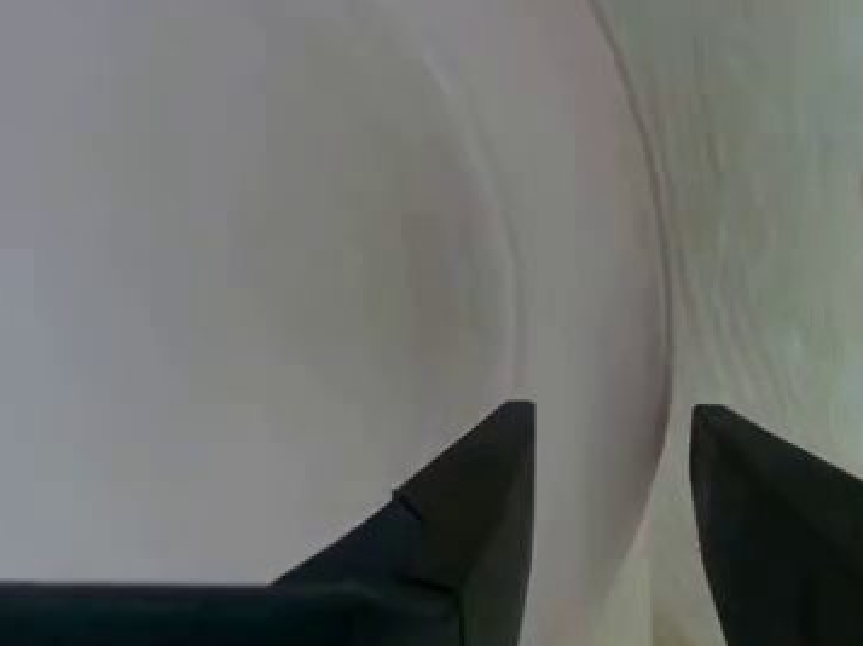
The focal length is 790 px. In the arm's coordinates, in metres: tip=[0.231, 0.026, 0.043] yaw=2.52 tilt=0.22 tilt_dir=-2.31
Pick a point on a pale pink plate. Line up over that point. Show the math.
Pale pink plate: at (126, 223)
Spot straight below the gripper: (593, 376)
Gap right in the picture ~ -0.084 m
Gap up in the picture ~ 0.030 m
Picture right, in the arm's axes = (cos(yaw), sin(yaw)) = (cos(2.52), sin(2.52)) = (-0.813, 0.582)
Picture up, in the arm's axes = (-sin(yaw), cos(yaw)) = (-0.582, -0.813)
Move = gap right * picture right + gap up * picture up = -0.084 * (-0.813, 0.582) + 0.030 * (-0.582, -0.813) = (0.051, -0.073) m
Target = tip + move = (0.231, 0.026) + (0.051, -0.073) = (0.282, -0.047) m
Distance to move = sqrt(0.051**2 + (-0.073)**2) = 0.089 m
Lined up before moving (within 0.02 m)? 0.089 >= 0.02, so no
